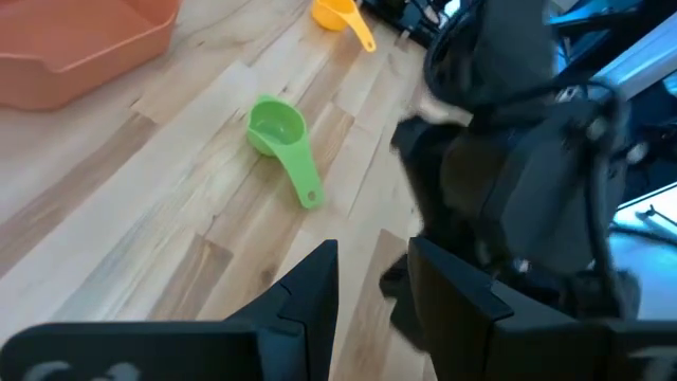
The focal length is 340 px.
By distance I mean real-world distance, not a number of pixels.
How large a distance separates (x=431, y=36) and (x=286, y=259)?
56.6cm

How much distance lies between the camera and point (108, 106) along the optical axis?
1.143ft

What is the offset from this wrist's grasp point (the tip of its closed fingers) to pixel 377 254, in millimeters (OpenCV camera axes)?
(32, 51, 292)

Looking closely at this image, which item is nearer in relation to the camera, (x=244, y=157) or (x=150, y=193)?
(x=150, y=193)

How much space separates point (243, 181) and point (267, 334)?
351mm

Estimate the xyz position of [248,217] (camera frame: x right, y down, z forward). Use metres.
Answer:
(-0.096, 0.024, 0.354)

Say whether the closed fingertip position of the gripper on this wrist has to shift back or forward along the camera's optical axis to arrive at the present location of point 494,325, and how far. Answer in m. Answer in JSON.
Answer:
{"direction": "back", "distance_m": 0.052}

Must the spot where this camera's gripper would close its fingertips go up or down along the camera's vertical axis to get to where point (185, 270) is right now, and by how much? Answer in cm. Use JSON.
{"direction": "down", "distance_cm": 4.8}

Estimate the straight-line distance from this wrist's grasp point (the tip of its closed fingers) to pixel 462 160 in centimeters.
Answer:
9.8

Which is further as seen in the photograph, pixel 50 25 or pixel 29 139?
pixel 50 25

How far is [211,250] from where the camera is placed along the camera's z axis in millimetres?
319

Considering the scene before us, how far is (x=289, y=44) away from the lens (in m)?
0.532

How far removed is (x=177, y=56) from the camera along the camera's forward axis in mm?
424

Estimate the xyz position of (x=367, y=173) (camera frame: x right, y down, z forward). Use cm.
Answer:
(3.5, -2.9, 46.5)

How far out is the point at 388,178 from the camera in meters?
0.477

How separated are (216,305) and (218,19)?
407 mm

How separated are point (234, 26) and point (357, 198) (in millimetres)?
313

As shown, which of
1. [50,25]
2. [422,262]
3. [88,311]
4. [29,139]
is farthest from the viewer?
[50,25]

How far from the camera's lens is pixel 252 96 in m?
0.445

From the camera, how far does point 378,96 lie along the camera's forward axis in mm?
564

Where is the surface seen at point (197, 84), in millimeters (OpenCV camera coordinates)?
(-176, -134, 416)

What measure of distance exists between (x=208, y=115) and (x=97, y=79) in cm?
10.9

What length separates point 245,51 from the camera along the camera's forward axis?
48.3 centimetres

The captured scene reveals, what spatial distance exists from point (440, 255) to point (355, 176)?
36.3cm

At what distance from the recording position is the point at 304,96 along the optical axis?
488 mm

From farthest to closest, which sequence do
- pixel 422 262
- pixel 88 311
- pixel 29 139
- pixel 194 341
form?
pixel 29 139, pixel 88 311, pixel 422 262, pixel 194 341

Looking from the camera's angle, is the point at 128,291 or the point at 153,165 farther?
the point at 153,165
